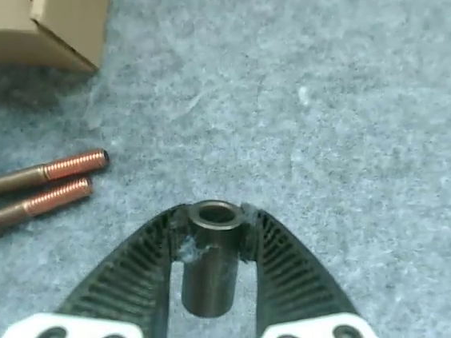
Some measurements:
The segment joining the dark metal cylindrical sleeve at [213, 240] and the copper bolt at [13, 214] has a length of 11.3 cm.
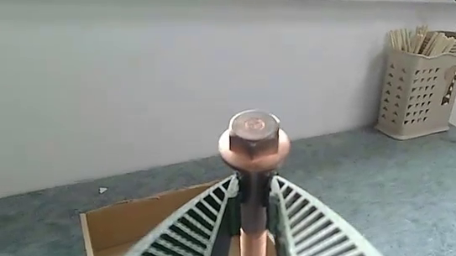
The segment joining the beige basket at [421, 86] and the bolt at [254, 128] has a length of 54.1 cm.
